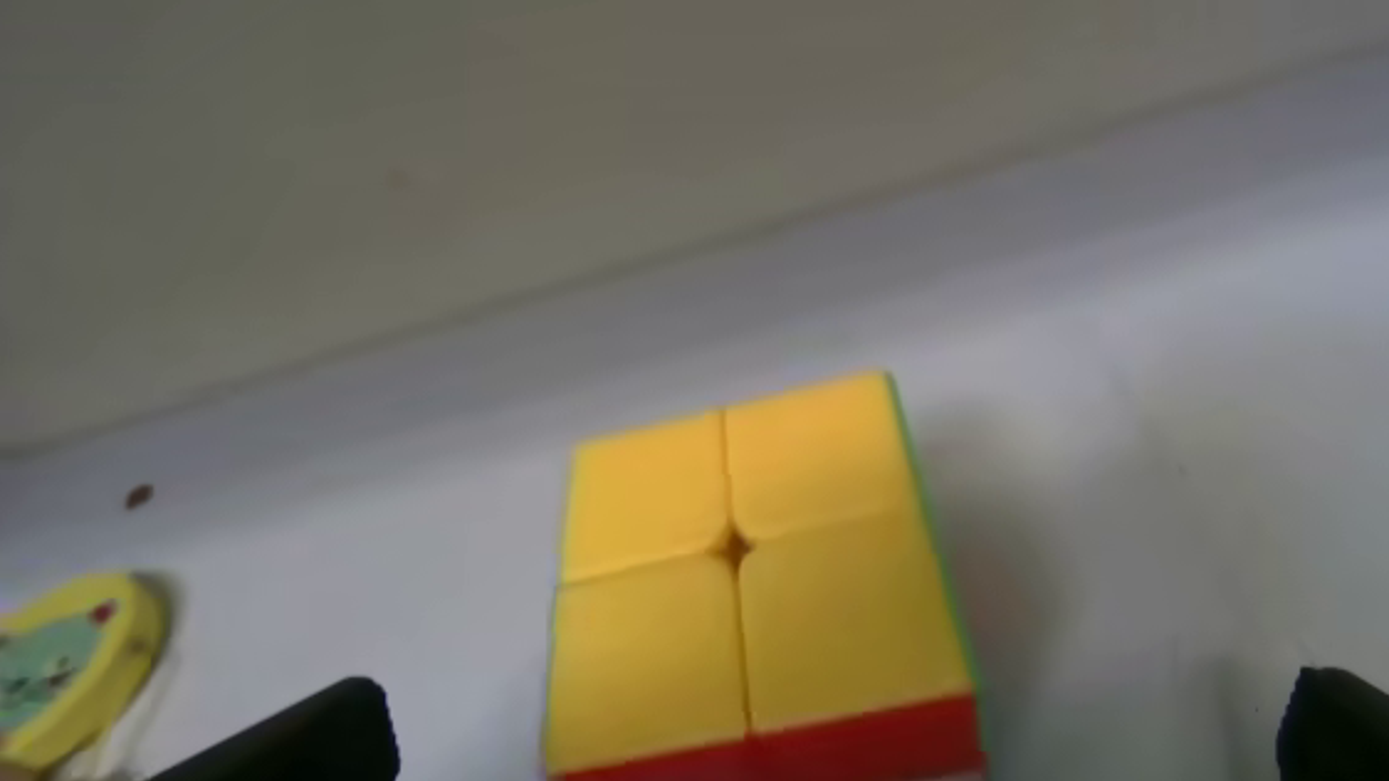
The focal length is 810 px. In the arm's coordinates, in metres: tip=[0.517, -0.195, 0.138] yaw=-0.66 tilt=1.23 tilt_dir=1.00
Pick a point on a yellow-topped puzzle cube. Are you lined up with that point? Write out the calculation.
Yellow-topped puzzle cube: pixel (755, 601)
Spot straight below the gripper: (783, 703)
Offset right in the image ~ -0.004 m
Offset up in the image ~ 0.015 m
Image right, in the arm's axes = (cos(yaw), sin(yaw)) = (cos(-0.66), sin(-0.66)) = (0.790, -0.613)
Image up, in the arm's axes = (-sin(yaw), cos(yaw)) = (0.613, 0.790)
Move = offset right * image right + offset up * image up = -0.004 * (0.790, -0.613) + 0.015 * (0.613, 0.790) = (0.006, 0.014) m
Goal = tip + move = (0.517, -0.195) + (0.006, 0.014) = (0.523, -0.181) m
Length of the move = sqrt(0.006**2 + 0.014**2) = 0.015 m
Lined up (within 0.02 m)? 0.015 < 0.02, so yes
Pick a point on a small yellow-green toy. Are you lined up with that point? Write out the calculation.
Small yellow-green toy: pixel (67, 666)
Spot straight below the gripper: (783, 703)
Offset right in the image ~ -0.173 m
Offset up in the image ~ 0.037 m
Image right, in the arm's axes = (cos(yaw), sin(yaw)) = (cos(-0.66), sin(-0.66)) = (0.790, -0.613)
Image up, in the arm's axes = (-sin(yaw), cos(yaw)) = (0.613, 0.790)
Move = offset right * image right + offset up * image up = -0.173 * (0.790, -0.613) + 0.037 * (0.613, 0.790) = (-0.114, 0.135) m
Goal = tip + move = (0.517, -0.195) + (-0.114, 0.135) = (0.403, -0.060) m
Length of the move = sqrt((-0.114)**2 + 0.135**2) = 0.177 m
Lined up (within 0.02 m)? 0.177 >= 0.02, so no
